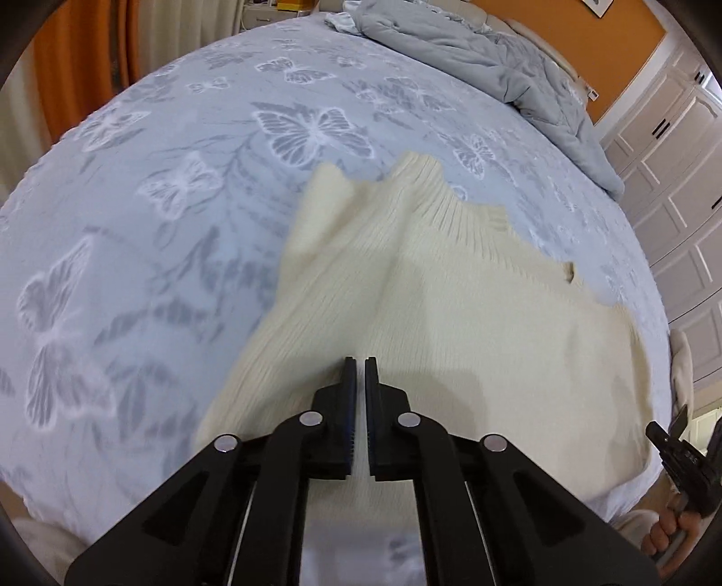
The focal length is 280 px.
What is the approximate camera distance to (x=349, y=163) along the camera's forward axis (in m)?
0.244

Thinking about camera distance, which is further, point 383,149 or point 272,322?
point 383,149

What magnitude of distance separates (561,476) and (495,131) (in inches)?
24.52

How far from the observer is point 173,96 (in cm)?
22.5

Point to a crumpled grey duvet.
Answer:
[488,50]

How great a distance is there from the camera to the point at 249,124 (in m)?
0.230

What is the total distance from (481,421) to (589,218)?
2.082 feet

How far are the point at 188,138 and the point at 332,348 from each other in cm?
24.0

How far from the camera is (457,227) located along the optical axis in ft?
0.712

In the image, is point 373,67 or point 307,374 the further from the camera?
point 373,67

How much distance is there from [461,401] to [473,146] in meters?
0.397

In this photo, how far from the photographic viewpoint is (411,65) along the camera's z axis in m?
0.563

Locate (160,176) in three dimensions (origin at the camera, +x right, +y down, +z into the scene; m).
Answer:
(-0.166, -0.098, 0.172)

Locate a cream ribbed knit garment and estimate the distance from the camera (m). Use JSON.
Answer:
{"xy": [456, 307], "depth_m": 0.180}

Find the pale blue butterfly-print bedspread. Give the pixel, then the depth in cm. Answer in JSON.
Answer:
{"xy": [172, 217], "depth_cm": 16.2}

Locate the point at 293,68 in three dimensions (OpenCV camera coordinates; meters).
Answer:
(-0.108, -0.367, 0.333)

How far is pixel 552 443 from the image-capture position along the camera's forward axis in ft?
0.532

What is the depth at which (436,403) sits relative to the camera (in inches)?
5.84

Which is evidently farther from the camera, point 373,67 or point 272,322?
point 373,67

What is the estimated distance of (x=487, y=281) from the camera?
201 millimetres
